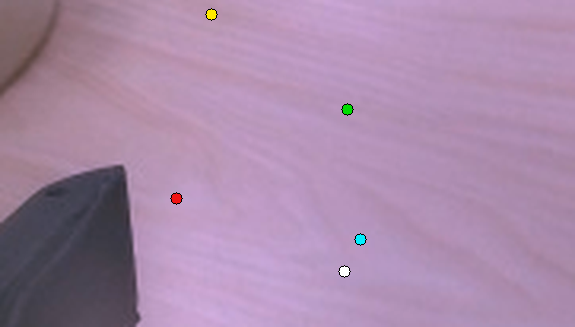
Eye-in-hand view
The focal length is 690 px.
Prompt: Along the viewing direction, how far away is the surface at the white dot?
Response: 20.5 centimetres

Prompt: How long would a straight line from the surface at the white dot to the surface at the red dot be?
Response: 6.5 centimetres

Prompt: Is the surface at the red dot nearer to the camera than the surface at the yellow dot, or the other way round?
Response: the surface at the red dot

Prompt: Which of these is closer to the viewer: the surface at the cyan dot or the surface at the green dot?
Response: the surface at the cyan dot

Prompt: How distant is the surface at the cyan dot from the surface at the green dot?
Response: 5.4 centimetres

